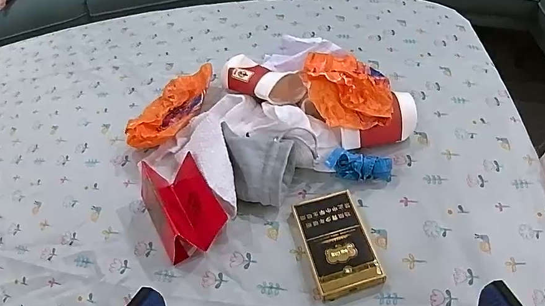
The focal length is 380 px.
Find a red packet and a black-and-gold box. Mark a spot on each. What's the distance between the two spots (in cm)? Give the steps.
Red packet: at (194, 226), depth ≈ 34.4 cm
Black-and-gold box: at (336, 241), depth ≈ 32.5 cm
Offset across the image ≈ 13.1 cm
Depth offset = 34.4 − 32.5 = 1.9 cm
Distance = √(offset across the image² + depth offset²) = √(13.1² + 1.9²) = 13.2 cm
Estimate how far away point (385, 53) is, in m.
0.515
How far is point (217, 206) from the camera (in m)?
0.324
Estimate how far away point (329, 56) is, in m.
0.432
